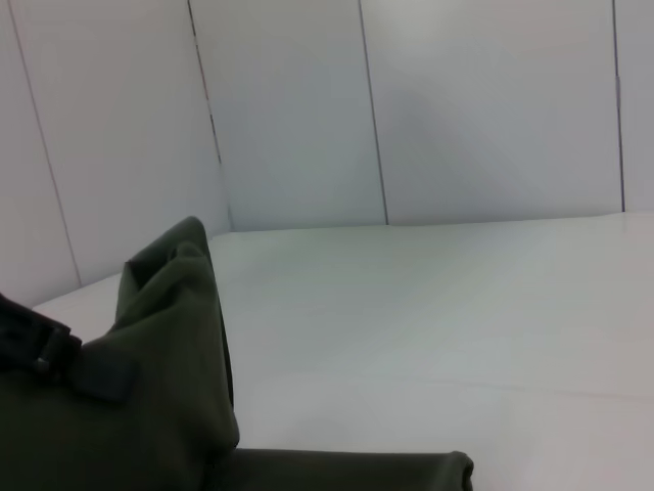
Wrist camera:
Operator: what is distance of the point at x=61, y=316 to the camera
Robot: about 88.4cm
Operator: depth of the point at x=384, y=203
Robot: about 112.9cm
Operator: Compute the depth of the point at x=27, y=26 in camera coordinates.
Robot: about 96.1cm
